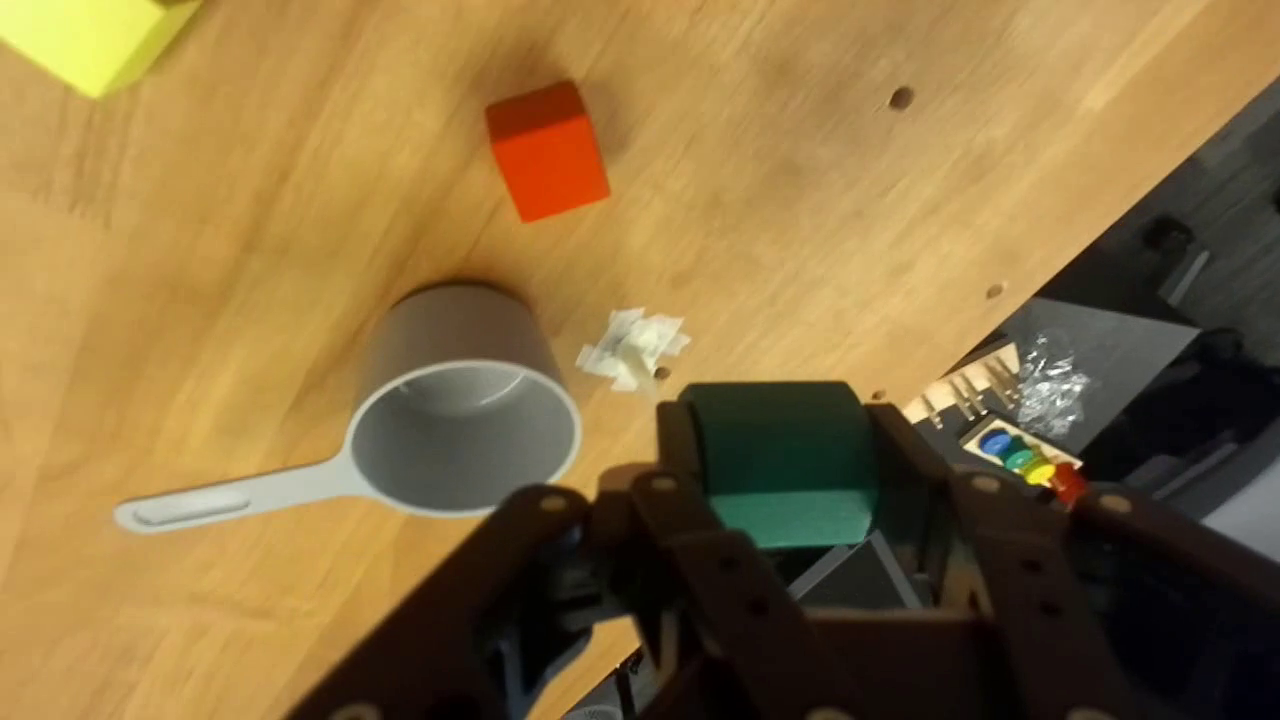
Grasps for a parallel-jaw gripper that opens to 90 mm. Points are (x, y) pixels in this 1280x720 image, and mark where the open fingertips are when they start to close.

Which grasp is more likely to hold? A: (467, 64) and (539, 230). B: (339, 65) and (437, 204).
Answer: A

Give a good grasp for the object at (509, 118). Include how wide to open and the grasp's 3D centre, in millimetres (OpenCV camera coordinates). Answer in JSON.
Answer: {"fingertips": [[469, 165], [619, 118]], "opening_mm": 55, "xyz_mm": [-35, -78, 258]}

